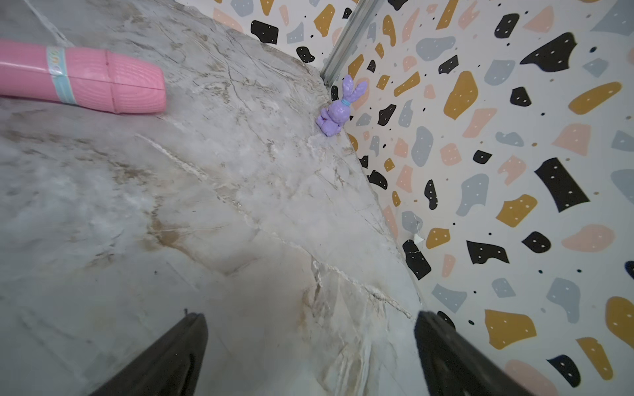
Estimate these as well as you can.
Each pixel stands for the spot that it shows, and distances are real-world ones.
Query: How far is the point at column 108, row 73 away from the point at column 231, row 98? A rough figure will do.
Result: I get 141 mm.
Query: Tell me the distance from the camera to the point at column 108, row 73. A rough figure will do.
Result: Roughly 170 mm from the viewpoint.
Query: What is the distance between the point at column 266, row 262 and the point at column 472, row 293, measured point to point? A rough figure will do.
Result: About 287 mm apart.
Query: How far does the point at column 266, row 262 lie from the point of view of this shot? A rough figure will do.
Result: Depth: 201 mm.
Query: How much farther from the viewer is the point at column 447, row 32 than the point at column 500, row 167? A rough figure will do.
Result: Close to 44 mm.
